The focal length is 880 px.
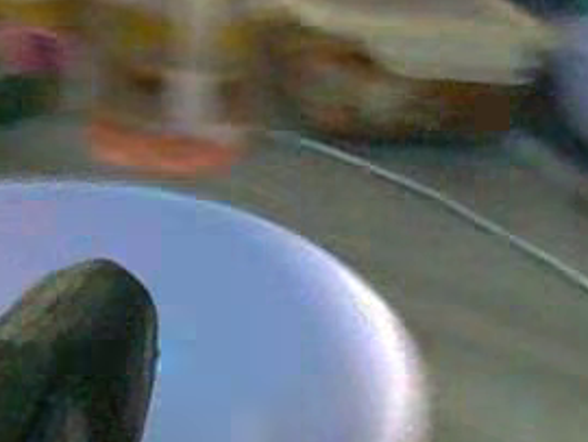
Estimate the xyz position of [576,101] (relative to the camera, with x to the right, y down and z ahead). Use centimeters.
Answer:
(14.0, -6.0, 43.1)

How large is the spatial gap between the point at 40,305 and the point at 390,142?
323 mm

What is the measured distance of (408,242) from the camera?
325 mm

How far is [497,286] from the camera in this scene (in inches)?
12.04

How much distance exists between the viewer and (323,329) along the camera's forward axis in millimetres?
193

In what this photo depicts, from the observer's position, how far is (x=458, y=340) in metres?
0.274

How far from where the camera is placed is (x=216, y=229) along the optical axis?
21.0 cm

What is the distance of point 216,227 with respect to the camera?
210 millimetres

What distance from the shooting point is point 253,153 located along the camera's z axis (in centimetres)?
37.7

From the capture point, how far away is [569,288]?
0.308 m

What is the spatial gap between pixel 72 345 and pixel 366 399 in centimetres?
10.1

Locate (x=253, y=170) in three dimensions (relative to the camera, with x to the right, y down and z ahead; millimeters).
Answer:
(-16, -20, 362)

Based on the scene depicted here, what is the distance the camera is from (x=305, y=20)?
1.291 ft

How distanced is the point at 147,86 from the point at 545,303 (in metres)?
0.182

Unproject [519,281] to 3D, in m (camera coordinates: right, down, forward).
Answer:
(0.081, 0.022, 0.310)
